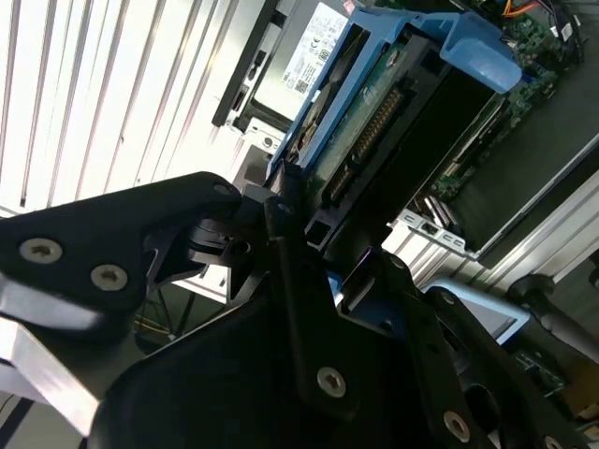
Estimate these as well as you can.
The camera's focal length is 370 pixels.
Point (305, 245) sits 0.101 m from the camera.
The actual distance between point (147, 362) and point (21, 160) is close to 0.662 m.
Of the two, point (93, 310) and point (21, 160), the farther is point (21, 160).
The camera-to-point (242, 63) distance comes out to 0.329 m.
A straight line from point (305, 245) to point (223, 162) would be 0.490 m long.
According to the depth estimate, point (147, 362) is 0.061 m from the camera.
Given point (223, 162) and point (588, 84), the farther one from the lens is point (223, 162).
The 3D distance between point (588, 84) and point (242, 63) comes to 0.388 m.
